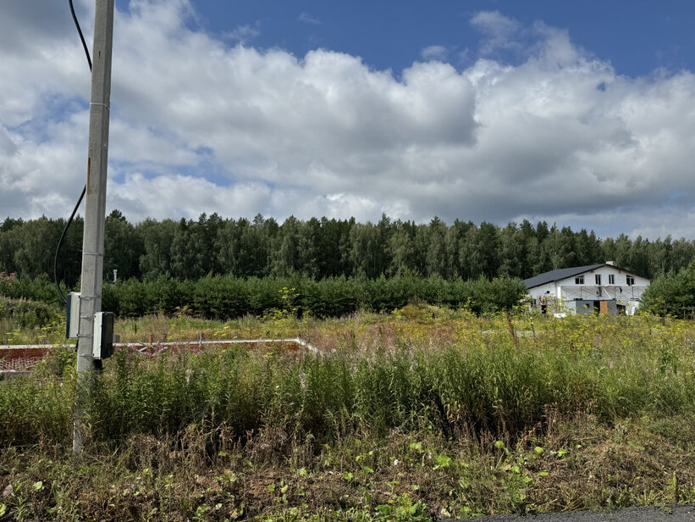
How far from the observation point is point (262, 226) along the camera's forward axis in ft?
213

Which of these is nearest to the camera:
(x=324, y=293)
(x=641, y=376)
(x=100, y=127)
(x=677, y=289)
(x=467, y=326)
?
(x=100, y=127)

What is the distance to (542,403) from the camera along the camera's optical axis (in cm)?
464

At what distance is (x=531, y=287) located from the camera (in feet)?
165

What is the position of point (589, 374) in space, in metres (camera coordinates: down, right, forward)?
(1.20, 2.56, 4.92)

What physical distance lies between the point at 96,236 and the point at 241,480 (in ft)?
7.79

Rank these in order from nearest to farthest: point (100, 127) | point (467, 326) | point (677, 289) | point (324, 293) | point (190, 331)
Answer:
point (100, 127) → point (467, 326) → point (190, 331) → point (324, 293) → point (677, 289)

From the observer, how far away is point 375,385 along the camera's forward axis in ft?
14.5

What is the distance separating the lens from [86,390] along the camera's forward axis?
3861 millimetres

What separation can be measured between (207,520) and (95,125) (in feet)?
10.9

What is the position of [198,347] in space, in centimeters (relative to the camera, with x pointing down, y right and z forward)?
(124, -213, 667)

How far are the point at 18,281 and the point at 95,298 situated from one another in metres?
23.9

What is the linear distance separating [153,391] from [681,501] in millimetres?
4244

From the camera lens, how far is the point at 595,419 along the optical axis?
4467 mm

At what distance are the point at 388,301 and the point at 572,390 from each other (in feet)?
75.7

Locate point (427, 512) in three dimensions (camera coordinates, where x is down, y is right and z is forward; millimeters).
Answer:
(1796, 575, 3340)

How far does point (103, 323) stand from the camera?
3.94 meters

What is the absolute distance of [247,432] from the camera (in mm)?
3969

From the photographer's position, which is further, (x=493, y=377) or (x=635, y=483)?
(x=493, y=377)

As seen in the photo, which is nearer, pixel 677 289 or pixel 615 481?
pixel 615 481

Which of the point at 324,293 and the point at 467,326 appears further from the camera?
the point at 324,293

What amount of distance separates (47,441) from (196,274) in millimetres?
54608

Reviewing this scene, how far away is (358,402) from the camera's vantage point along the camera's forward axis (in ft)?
14.2
